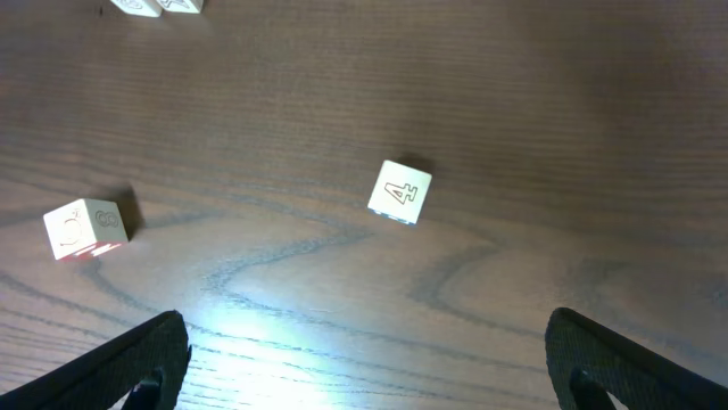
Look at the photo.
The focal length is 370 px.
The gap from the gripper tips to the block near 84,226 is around 22.1cm.
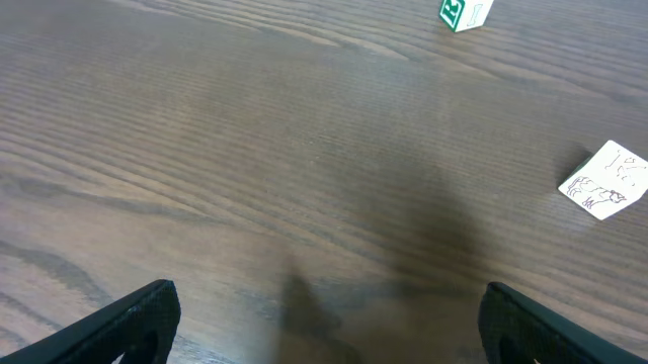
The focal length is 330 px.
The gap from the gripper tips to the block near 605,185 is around 19.1cm.
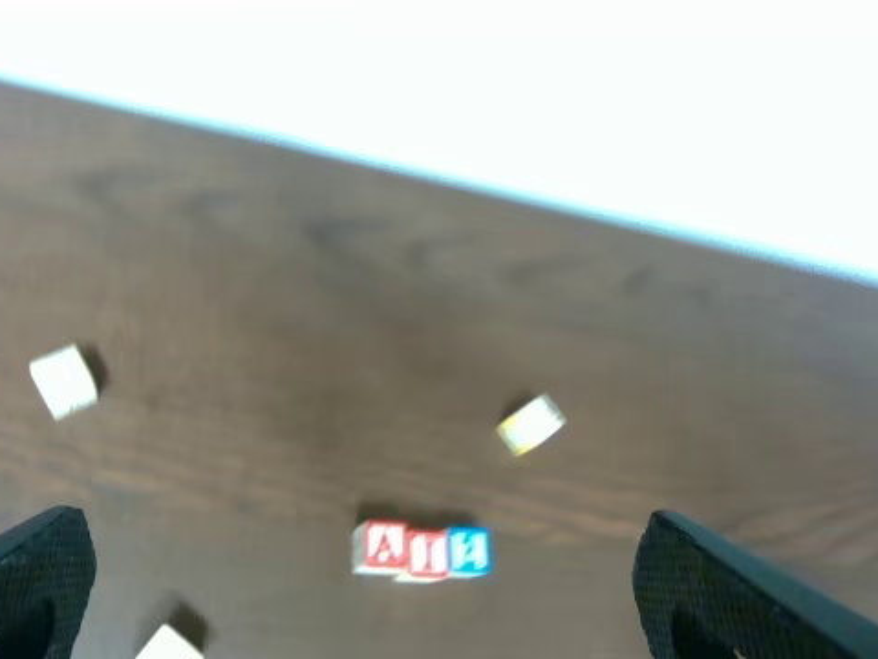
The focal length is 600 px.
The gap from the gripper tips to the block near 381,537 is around 31.1cm.
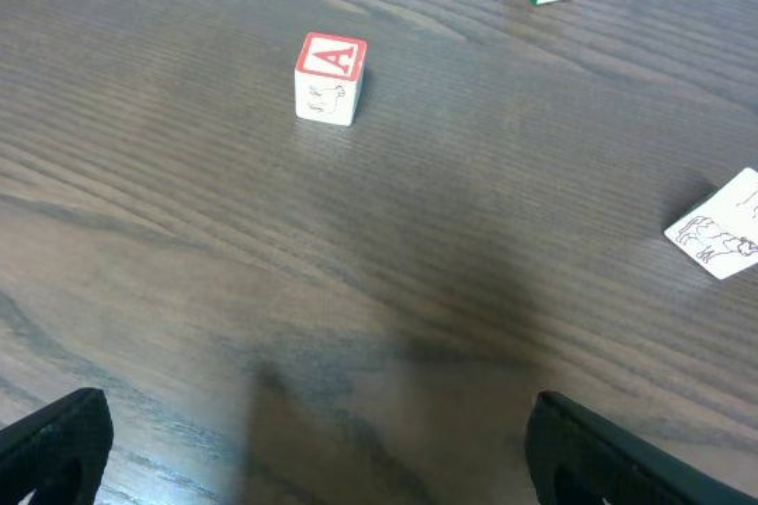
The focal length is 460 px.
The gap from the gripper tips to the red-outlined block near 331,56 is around 18.0cm.
